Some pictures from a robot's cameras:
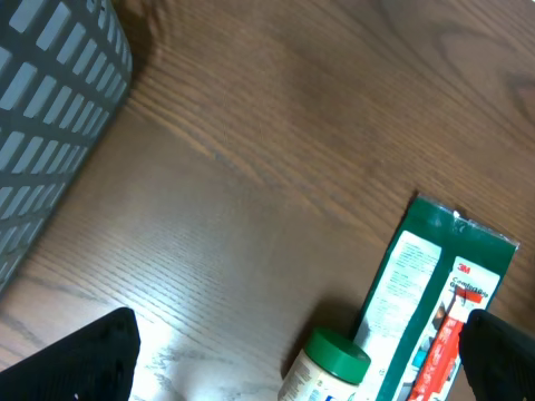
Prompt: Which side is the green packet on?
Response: right

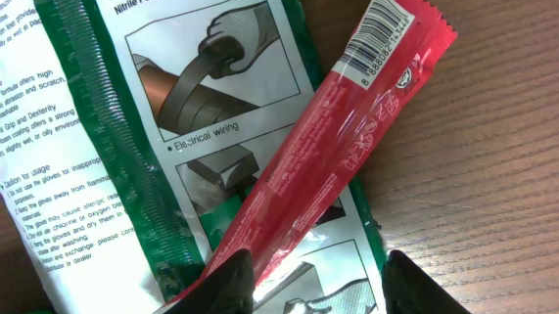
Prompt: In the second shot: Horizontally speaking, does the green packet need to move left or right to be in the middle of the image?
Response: right

